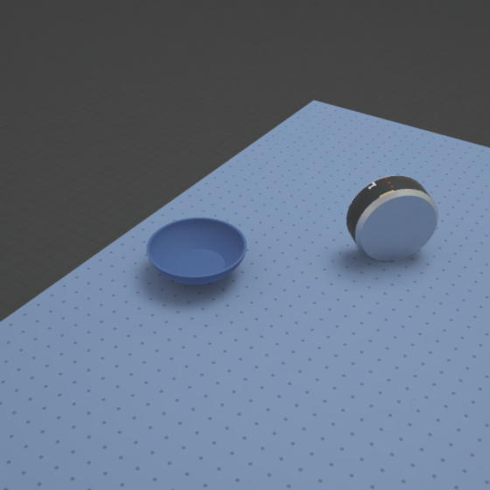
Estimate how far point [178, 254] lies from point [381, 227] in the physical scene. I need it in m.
Around 0.20 metres.
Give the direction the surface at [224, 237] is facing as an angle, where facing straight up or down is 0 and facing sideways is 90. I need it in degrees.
Around 50°.
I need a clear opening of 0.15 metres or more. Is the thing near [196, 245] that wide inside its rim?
No.
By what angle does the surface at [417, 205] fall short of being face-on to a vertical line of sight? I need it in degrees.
Around 90°.
